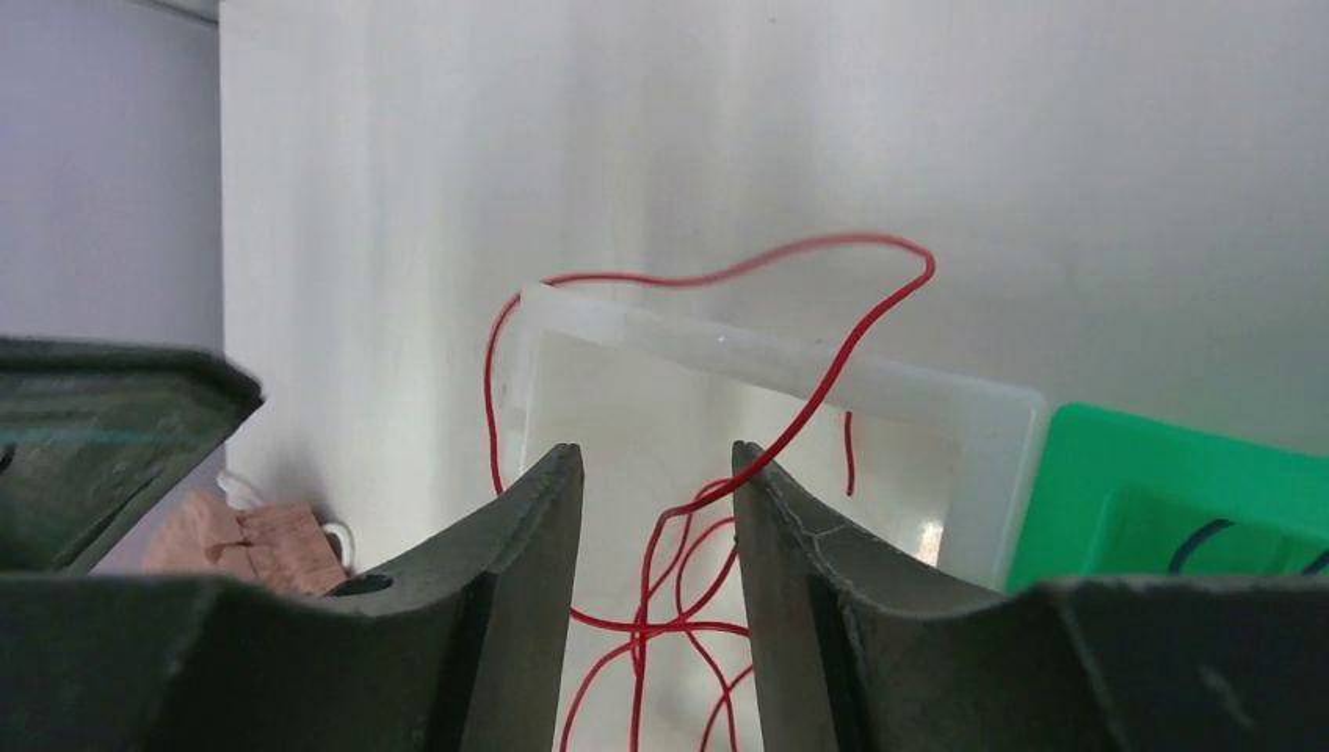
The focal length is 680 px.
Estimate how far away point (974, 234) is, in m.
0.178
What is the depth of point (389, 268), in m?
0.358
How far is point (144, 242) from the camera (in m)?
0.499
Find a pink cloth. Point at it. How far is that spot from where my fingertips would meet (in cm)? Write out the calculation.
Where the fingertips would meet: pixel (653, 454), depth ≈ 15.0 cm
Pink cloth: pixel (265, 547), depth ≈ 38.6 cm
Forward = object depth - fingertip depth = 38.6 - 15.0 = 23.6 cm
Right of the fingertips ≈ -22.5 cm
Down from the fingertips ≈ 8.0 cm
Distance = √(forward² + right² + down²) = √(23.6² + (-22.5)² + 8.0²) = 33.6 cm
